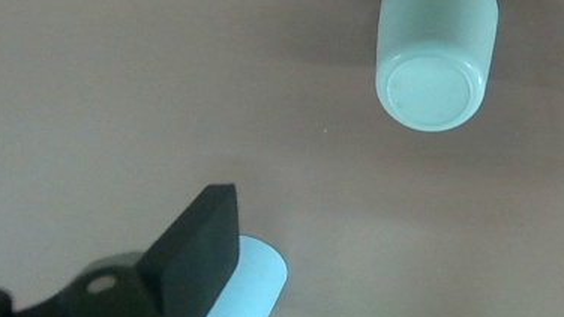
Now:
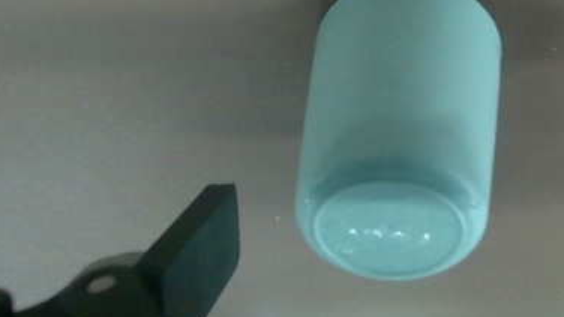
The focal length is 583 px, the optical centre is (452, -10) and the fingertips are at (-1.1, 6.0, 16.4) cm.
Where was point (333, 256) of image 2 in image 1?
[393, 106]
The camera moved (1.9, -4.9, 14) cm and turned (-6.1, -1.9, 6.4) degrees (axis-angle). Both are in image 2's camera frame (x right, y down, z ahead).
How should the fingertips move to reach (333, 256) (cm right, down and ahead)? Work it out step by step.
Match in image 1: (393, 106)
Lens distortion: small
With the camera's turn undone = (393, 106) rotated by (6.1, 1.9, -6.4) degrees = (423, 47)
Parallax in y = 47 - 256 = -209 px
Pixels from centre = 47 - (-10) = 57 px
Depth = (focal length · move down - pixels from centre · move ahead) / parallax = (583 · (-4.9) - 57 · 14) / (-209) = (-2856.7 - 798) / (-209) = -3654.7 / (-209) = 17.5 cm
Right of the camera = (x - centre x) · depth / focal length = (333 - 452) · 17.5 / 583 = -3.6 cm
Down from the camera = (y - centre y) · depth / focal length = (256 - (-10)) · 17.5 / 583 = 8.0 cm
Offset = (right, down, depth) - fingertips = (-3.6, 8.0, 17.5) - (-1.1, 6.0, 16.4) = (-2.5, 2.0, 1.1) cm
Between the fingers? no
